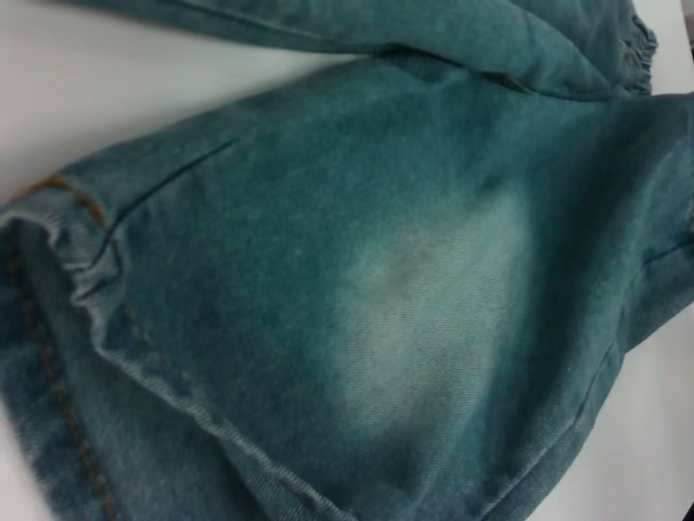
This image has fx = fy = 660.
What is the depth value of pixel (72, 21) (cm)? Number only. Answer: 18.1
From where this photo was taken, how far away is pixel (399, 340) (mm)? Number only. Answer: 261
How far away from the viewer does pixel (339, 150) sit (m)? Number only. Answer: 0.249
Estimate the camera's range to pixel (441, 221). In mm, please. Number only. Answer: 293
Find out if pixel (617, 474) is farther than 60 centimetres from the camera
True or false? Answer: False.
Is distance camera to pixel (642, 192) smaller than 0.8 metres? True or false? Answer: True.
